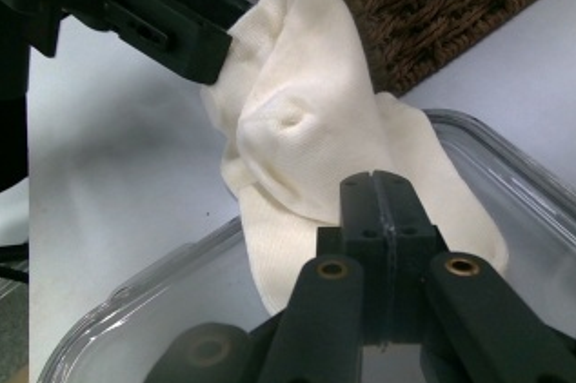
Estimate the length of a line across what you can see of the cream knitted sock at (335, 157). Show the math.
Physical span: about 8.0 cm
Endpoints: (242, 217), (412, 108)
Apparent span = sqrt((412 - 242)^2 + (217 - 108)^2) = 202 px
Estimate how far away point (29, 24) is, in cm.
17.6
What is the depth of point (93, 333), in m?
0.161
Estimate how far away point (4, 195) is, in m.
1.468
